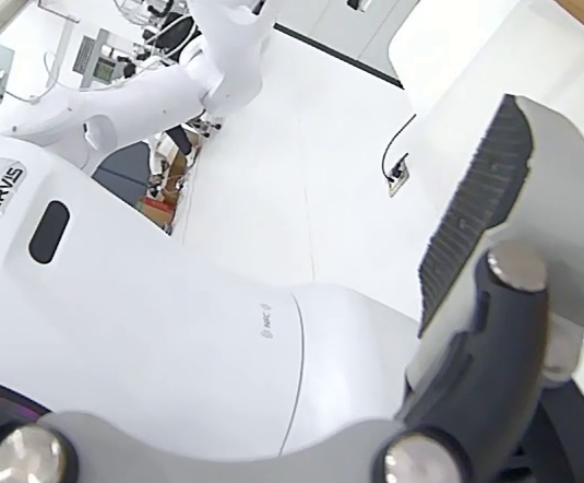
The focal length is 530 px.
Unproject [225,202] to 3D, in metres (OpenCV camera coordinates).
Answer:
(-0.628, -0.303, 4.525)

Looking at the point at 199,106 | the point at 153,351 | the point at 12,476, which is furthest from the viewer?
the point at 199,106

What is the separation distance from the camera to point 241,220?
4.04 m

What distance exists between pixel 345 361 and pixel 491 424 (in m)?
0.47

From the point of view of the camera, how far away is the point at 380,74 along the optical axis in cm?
119.4

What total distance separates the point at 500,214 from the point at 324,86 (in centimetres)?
352.3

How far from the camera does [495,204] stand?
8.9cm

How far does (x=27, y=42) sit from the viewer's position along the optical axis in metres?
5.93

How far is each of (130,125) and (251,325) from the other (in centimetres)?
28.7

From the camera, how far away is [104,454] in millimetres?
63

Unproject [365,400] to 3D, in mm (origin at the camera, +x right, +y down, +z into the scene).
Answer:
(58, 139, 513)

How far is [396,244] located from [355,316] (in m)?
1.64

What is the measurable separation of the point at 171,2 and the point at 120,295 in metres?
0.28

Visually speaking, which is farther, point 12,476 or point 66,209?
point 66,209

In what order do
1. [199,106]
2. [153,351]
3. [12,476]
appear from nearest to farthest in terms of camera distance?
[12,476] < [153,351] < [199,106]

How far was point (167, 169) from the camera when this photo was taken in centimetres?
563.1

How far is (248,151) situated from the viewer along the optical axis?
175.12 inches

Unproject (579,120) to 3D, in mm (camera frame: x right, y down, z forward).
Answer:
(268, -110, 506)

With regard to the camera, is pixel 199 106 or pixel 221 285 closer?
pixel 221 285

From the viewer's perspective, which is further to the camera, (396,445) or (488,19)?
(488,19)

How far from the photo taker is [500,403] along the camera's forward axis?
0.236ft

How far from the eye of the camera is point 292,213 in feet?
10.59

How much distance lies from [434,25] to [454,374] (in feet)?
2.74
